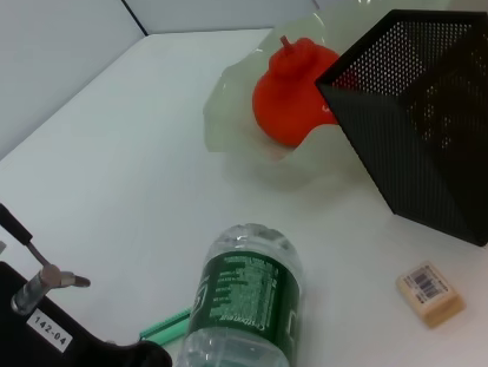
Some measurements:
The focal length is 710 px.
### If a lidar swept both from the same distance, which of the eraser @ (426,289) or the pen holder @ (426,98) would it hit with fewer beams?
the eraser

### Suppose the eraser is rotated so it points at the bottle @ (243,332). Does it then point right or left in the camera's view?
left

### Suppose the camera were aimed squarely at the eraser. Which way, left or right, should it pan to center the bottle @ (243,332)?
left

